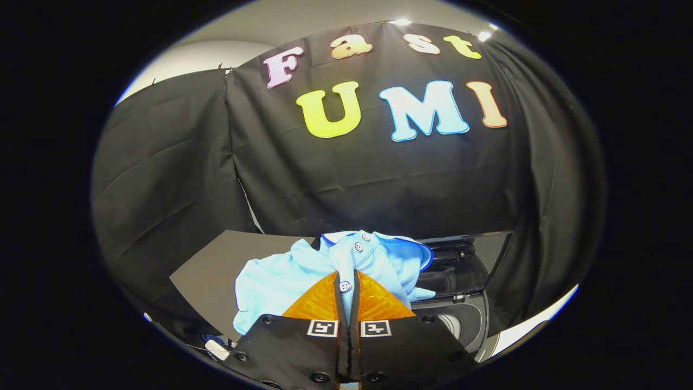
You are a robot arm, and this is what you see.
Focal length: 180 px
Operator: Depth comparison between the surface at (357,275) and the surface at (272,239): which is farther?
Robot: That would be the surface at (272,239).
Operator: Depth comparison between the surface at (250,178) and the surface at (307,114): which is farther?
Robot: That would be the surface at (250,178).
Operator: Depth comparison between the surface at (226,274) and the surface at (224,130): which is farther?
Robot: That would be the surface at (224,130).
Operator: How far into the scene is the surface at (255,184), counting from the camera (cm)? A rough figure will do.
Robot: It's 93 centimeters away.
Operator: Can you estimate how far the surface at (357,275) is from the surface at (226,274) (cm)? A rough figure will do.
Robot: 31 centimeters
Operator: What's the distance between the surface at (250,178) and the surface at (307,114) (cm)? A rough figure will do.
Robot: Around 53 centimeters.
